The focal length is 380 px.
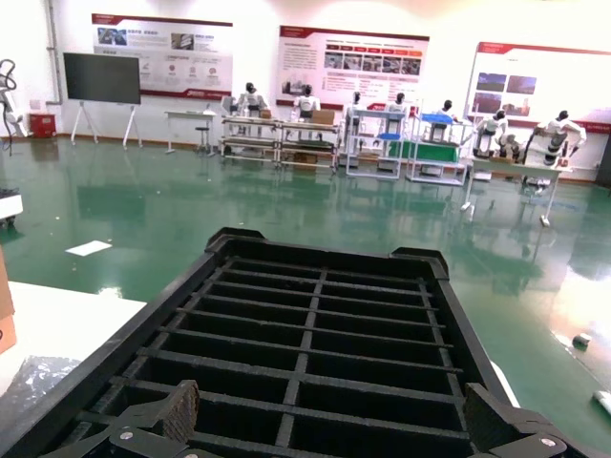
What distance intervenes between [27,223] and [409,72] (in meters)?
5.59

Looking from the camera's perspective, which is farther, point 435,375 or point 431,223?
point 431,223

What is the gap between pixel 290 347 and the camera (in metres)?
0.37

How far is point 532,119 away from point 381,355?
690.8 cm

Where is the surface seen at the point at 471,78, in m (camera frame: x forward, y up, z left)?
(5.973, 2.460, -2.633)

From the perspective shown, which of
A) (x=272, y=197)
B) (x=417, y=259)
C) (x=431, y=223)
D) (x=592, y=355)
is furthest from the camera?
(x=272, y=197)

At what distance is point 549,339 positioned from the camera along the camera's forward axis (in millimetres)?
2140

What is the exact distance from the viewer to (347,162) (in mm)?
6075

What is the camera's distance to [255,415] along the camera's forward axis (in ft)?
0.97

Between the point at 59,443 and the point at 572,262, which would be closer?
the point at 59,443

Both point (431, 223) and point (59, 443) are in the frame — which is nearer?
point (59, 443)

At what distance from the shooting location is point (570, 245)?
3.78 meters

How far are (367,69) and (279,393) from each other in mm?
6546

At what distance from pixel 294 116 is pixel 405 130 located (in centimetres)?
183.8

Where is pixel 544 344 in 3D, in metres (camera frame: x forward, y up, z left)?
(2.081, -0.639, -1.333)

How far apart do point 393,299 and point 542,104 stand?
687.5cm

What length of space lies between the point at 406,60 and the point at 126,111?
15.983 feet

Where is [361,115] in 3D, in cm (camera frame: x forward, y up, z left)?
(590.6, 182.7, -85.0)

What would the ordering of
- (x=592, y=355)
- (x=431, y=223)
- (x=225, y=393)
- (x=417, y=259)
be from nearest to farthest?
(x=225, y=393)
(x=417, y=259)
(x=592, y=355)
(x=431, y=223)

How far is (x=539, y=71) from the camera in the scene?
580.3 centimetres

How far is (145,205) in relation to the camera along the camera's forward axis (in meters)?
3.77

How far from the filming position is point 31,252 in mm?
2538

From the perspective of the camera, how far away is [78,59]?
6.15 m
